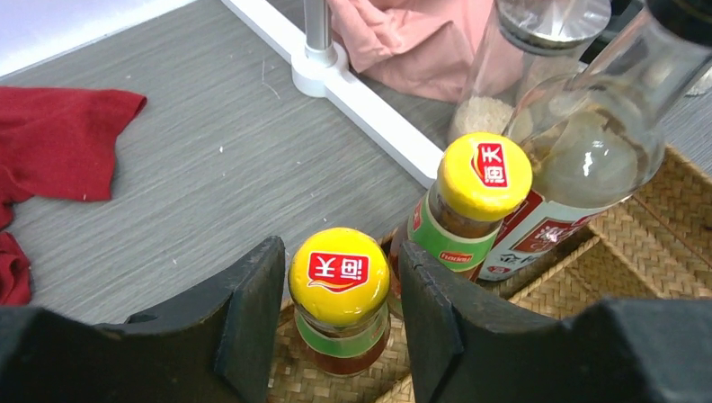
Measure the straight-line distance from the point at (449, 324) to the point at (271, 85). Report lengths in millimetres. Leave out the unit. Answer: 370
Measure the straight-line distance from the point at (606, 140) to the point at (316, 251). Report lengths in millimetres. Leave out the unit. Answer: 126
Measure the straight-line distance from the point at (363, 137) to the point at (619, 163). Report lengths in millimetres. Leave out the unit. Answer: 241
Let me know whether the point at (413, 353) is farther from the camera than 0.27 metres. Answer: nope
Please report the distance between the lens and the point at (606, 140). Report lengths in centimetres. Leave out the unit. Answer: 15.9
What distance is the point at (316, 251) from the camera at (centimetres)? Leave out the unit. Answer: 12.4
